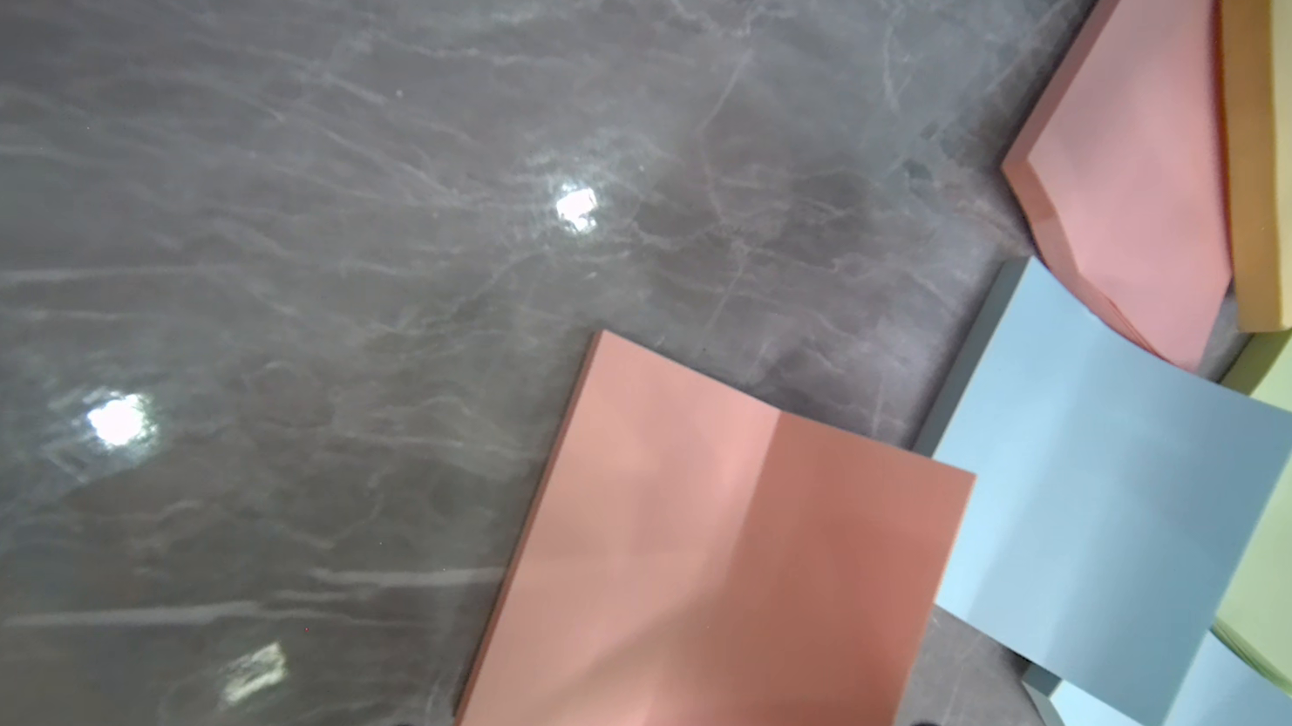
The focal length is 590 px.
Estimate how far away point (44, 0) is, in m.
0.081
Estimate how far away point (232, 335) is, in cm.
9.3
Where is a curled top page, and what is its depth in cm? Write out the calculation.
Location: (1125, 462)
Opposite edges: (935, 404), (1233, 575)
Apparent span = sqrt((1233 - 935)**2 + (575 - 404)**2) = 344 px
Physical span ~ 7.7 cm
Distance from the camera = focal length * physical span / apparent span = 590 * 7.7 / 344 = 13.2 cm
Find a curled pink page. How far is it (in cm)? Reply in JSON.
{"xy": [707, 625], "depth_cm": 11.8}
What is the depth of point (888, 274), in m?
0.131
